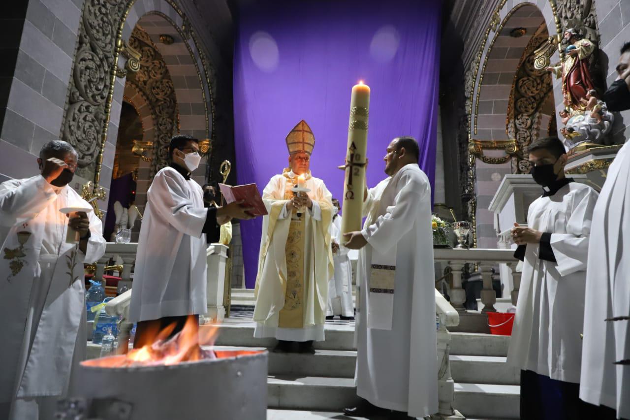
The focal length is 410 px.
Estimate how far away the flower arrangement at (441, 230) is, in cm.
465.6
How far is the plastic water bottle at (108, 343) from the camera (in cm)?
361.9
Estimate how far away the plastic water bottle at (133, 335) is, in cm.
409.8
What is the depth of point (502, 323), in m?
3.963
